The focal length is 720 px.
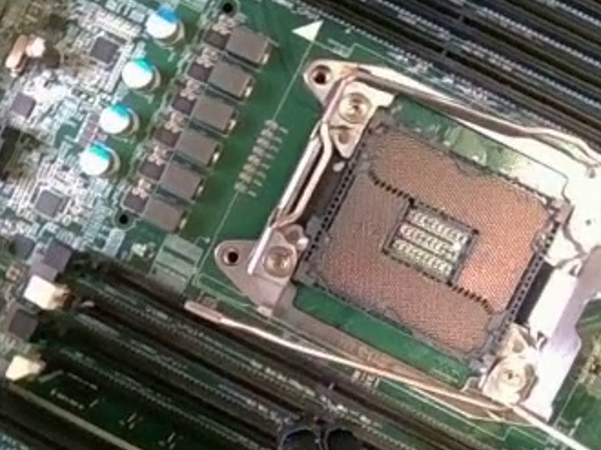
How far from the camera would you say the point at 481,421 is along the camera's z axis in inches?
7.74

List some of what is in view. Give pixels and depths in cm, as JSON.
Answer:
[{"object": "empty CPU socket", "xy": [432, 237], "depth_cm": 19.8}, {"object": "ram", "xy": [130, 418], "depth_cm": 18.1}]

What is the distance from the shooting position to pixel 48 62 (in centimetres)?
19.7

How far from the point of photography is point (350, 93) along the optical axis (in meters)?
0.193

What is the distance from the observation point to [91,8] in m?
0.202

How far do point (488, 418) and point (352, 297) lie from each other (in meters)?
0.049

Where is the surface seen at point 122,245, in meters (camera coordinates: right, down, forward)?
(-0.050, 0.006, 0.200)

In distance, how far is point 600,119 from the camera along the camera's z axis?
0.637 ft

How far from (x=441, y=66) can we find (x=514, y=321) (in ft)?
0.236

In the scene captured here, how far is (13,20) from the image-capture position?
0.663ft

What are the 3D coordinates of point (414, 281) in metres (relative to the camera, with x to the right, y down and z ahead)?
(0.031, 0.015, 0.197)

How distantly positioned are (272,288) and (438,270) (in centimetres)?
4.6

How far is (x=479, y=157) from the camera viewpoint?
19.9 centimetres

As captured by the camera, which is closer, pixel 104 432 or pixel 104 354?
pixel 104 432

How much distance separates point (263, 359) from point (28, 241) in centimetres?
7.5

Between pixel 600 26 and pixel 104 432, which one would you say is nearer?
pixel 104 432

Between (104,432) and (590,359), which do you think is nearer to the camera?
(104,432)

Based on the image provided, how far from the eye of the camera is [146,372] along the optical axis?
19.5 centimetres
